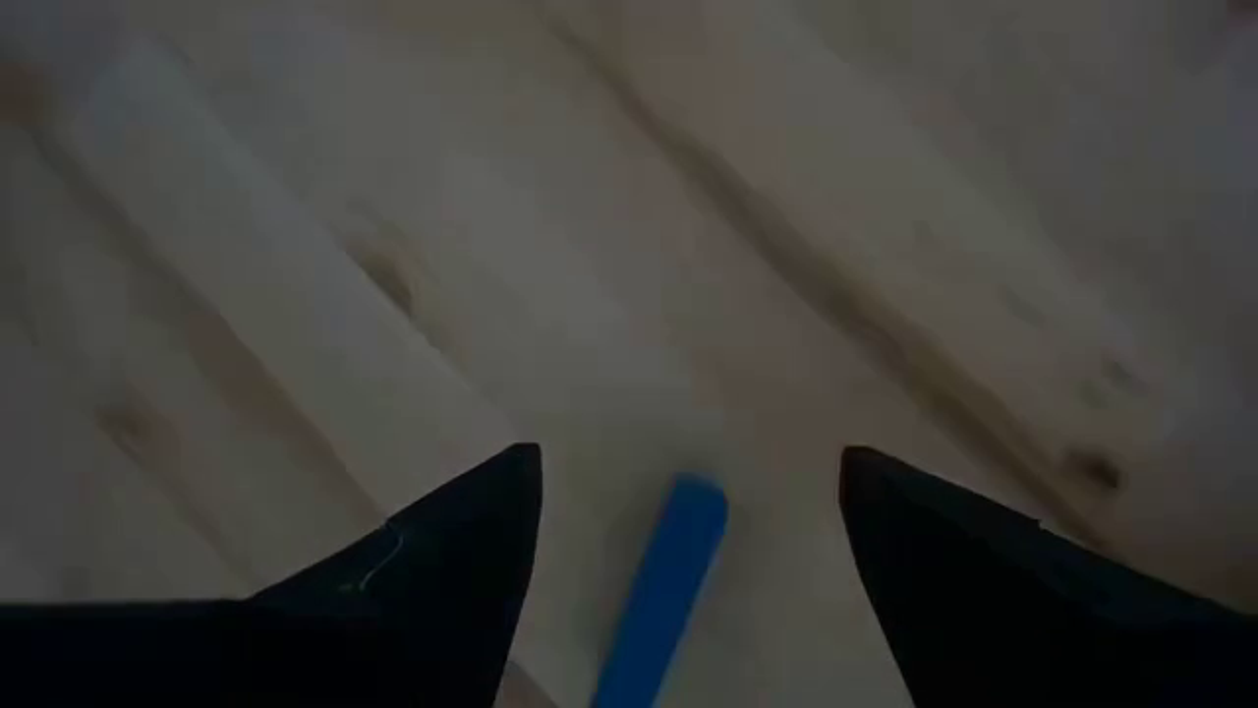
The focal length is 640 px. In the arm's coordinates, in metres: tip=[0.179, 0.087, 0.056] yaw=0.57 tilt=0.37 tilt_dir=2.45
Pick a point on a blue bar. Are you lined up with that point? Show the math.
Blue bar: pixel (665, 587)
Where the gripper would land: (702, 421)
Gap right in the image ≈ -0.010 m
Gap up in the image ≈ -0.043 m
Image right, in the arm's axes = (cos(yaw), sin(yaw)) = (cos(0.57), sin(0.57)) = (0.842, 0.540)
Image up, in the arm's axes = (-sin(yaw), cos(yaw)) = (-0.540, 0.842)
Move = gap right × image right + gap up × image up = -0.010 × (0.842, 0.540) + (-0.043) × (-0.540, 0.842) = (0.015, -0.042) m
Goal = tip + move = (0.179, 0.087) + (0.015, -0.042) = (0.194, 0.045) m
Distance to move = √(0.015² + (-0.042)²) = 0.045 m
Lined up (within 0.02 m)? 0.045 ≥ 0.02, so no
